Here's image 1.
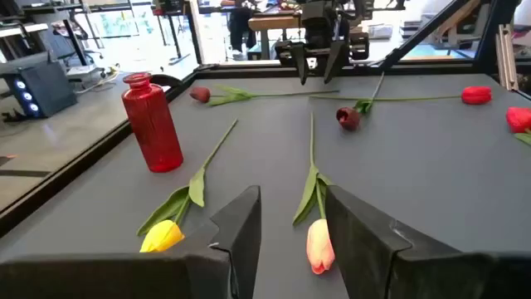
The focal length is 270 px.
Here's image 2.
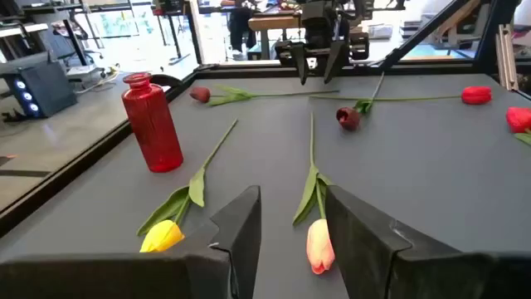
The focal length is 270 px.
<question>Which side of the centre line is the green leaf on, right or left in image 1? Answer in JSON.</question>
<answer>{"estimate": "left"}</answer>
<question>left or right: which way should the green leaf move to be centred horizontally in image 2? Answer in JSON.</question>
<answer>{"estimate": "right"}</answer>
